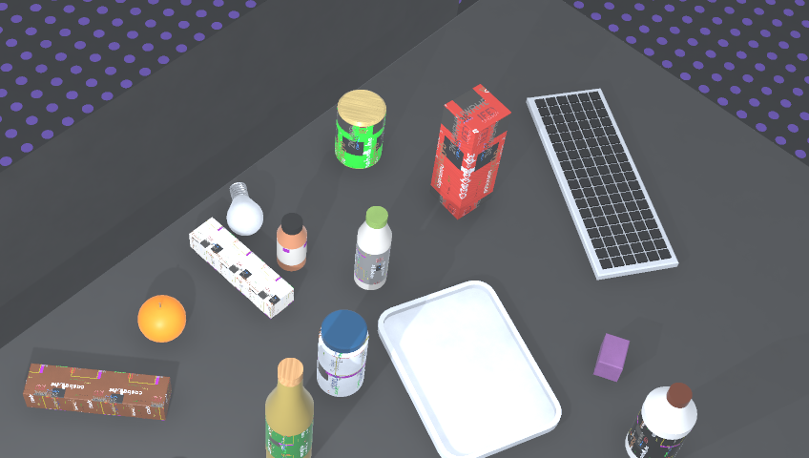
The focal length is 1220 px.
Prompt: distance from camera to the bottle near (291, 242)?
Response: 5.7ft

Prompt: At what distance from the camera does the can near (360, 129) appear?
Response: 6.0ft

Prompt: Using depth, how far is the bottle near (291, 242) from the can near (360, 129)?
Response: 0.7ft

